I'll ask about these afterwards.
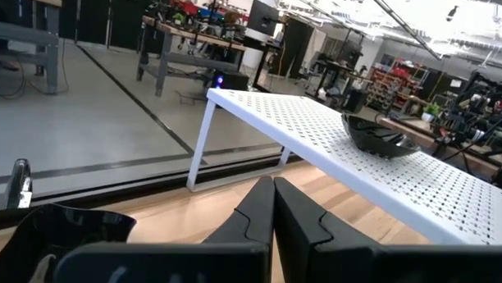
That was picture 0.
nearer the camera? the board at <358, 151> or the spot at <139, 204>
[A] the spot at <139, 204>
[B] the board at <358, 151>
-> B
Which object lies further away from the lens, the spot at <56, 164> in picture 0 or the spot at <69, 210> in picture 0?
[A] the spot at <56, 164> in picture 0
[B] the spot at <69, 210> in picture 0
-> A
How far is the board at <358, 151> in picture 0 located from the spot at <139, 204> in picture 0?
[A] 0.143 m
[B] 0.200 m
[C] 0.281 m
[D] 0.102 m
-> C
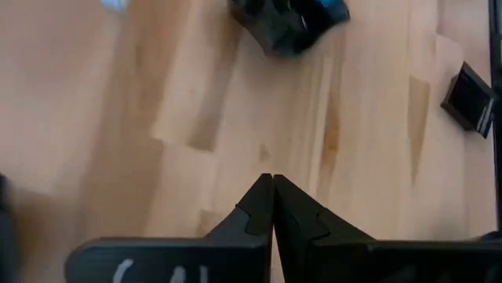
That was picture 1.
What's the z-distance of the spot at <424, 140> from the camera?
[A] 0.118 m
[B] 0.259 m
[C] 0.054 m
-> B
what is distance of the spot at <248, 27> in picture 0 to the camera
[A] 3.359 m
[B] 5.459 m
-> A
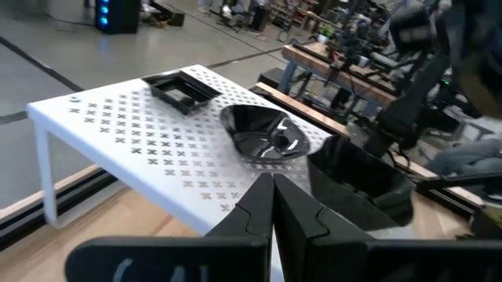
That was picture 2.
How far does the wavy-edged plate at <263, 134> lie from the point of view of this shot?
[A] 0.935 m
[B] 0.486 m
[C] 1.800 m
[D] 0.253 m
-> D
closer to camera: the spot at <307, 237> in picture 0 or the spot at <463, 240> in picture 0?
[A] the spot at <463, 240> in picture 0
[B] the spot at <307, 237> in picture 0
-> B
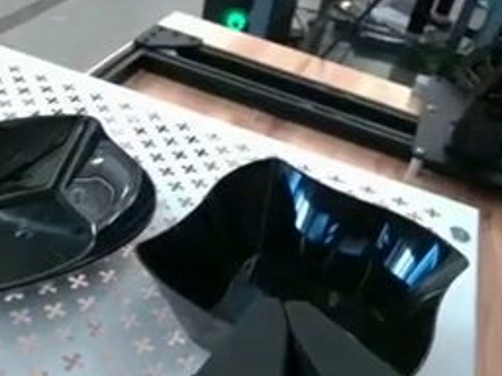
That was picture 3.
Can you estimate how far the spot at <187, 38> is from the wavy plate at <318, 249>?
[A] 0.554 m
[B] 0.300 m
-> A
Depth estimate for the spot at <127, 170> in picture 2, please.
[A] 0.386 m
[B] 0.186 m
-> B
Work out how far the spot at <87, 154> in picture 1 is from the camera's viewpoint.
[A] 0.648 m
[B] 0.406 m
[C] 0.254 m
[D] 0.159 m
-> D
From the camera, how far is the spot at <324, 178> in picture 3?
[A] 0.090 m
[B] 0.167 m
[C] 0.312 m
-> C
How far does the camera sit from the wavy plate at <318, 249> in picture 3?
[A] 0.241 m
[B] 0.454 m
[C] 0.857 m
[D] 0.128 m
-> A
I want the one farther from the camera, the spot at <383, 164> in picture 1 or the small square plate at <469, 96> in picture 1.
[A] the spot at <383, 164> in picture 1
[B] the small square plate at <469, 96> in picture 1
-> B
